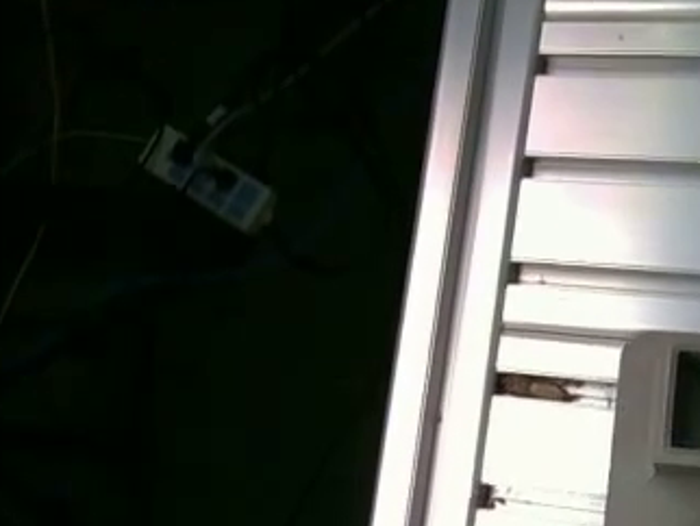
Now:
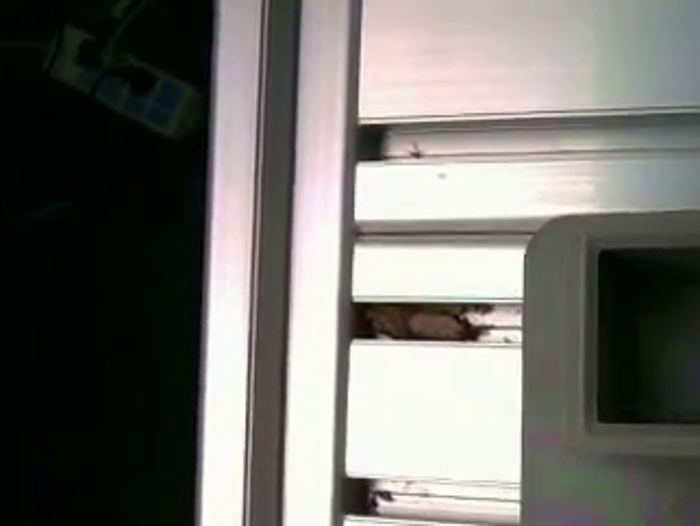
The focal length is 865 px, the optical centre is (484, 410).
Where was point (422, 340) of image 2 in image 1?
[538, 399]
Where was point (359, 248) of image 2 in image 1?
[504, 337]
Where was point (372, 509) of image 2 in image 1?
[492, 507]
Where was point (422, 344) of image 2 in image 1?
[539, 401]
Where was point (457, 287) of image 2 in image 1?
[566, 368]
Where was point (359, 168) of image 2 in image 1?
[509, 288]
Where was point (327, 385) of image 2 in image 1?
[473, 422]
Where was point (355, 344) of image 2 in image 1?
[495, 397]
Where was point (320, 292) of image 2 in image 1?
[473, 362]
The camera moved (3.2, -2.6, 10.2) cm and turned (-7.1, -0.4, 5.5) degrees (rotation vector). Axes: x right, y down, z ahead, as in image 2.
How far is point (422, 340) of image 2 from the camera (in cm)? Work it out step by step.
Match in image 1: (538, 399)
Lens distortion: small
Without the rotation = (538, 399) rotated by (7.1, 0.4, -5.5) degrees = (538, 286)
Shift in x = 538 − 422 = 116 px
Pixels from centre = 538 − 484 = 54 px
Depth = (focal length × move right − pixels from centre × move ahead) / shift = (865 × 3.2 − 54 × 10.2) / 116 = (2768 − 550.8) / 116 = 2217.2 / 116 = 19.1 cm
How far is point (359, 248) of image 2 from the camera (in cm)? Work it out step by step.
Match in image 1: (504, 337)
Lens distortion: small
Without the rotation = (504, 337) rotated by (7.1, 0.4, -5.5) degrees = (498, 226)
Shift in x = 498 − 359 = 139 px
Pixels from centre = 498 − 484 = 14 px
Depth = (focal length × move right − pixels from centre × move ahead) / shift = (865 × 3.2 − 14 × 10.2) / 139 = (2768 − 142.8) / 139 = 2625.2 / 139 = 18.9 cm
